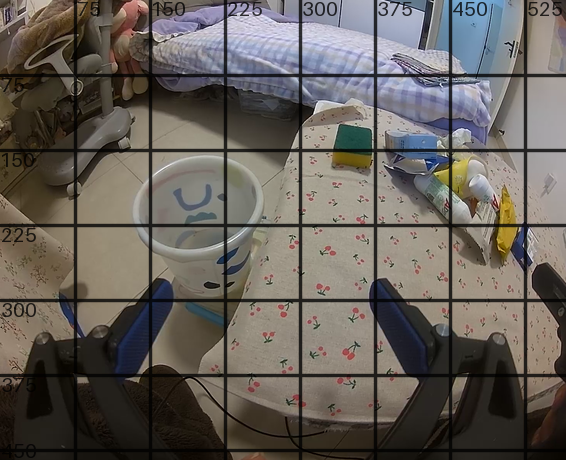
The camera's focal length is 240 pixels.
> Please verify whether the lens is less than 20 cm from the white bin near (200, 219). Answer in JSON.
{"value": false}
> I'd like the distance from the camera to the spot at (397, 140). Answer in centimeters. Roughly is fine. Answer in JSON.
{"value_cm": 32}
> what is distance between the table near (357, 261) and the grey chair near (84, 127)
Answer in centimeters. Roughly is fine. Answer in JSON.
{"value_cm": 135}
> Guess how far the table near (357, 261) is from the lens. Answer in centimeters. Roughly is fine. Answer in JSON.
{"value_cm": 24}
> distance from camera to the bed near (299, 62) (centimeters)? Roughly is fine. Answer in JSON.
{"value_cm": 58}
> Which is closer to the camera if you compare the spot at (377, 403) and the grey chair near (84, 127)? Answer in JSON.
{"value": "spot at (377, 403)"}
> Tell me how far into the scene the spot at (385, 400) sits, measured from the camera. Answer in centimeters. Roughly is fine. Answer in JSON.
{"value_cm": 15}
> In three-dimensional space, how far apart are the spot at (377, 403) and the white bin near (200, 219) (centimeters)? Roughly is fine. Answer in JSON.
{"value_cm": 43}
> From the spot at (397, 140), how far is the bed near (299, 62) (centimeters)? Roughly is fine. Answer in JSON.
{"value_cm": 47}
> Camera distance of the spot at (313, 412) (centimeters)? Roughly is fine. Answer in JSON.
{"value_cm": 16}
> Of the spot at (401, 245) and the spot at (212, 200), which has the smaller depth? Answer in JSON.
{"value": "spot at (401, 245)"}
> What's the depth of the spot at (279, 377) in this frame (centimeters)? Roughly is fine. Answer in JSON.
{"value_cm": 17}
